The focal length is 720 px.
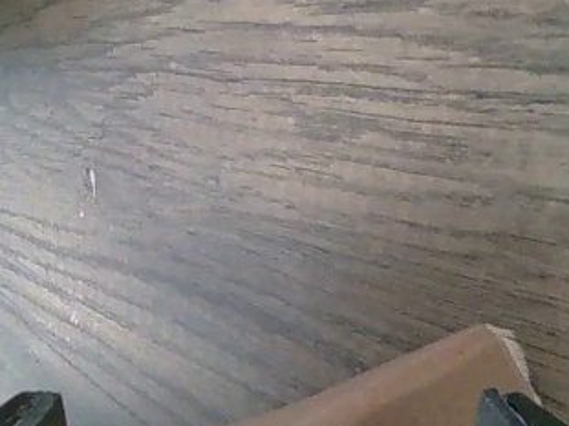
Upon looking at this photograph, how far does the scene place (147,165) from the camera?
233 millimetres

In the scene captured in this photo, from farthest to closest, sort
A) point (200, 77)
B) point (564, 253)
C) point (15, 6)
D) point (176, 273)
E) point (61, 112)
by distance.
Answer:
point (15, 6), point (61, 112), point (176, 273), point (200, 77), point (564, 253)

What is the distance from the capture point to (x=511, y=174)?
0.133 m

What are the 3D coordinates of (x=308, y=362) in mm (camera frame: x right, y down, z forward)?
(6, 38, 185)

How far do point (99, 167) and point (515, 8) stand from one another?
0.173 m

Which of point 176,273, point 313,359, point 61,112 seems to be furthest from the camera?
point 61,112

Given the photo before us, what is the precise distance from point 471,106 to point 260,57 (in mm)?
65

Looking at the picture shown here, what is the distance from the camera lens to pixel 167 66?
217 mm

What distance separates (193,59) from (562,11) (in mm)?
113

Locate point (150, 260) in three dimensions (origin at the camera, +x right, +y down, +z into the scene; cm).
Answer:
(-4.5, 1.6, 24.0)

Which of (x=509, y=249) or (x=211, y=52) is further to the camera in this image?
(x=211, y=52)

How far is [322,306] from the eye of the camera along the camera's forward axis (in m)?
0.177

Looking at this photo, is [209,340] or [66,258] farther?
[66,258]

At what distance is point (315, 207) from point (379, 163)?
2.4cm

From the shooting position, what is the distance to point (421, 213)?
0.492 ft

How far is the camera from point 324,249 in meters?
0.174

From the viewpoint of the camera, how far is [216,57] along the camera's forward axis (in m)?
0.197

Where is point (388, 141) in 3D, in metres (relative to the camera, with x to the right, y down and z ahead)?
(0.022, -0.016, 0.154)

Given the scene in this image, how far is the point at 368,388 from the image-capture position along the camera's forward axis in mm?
116

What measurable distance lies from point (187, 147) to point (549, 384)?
0.402 feet

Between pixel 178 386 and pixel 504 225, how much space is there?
0.451ft

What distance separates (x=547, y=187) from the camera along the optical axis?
12.8 centimetres

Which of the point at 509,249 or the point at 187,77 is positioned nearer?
the point at 509,249
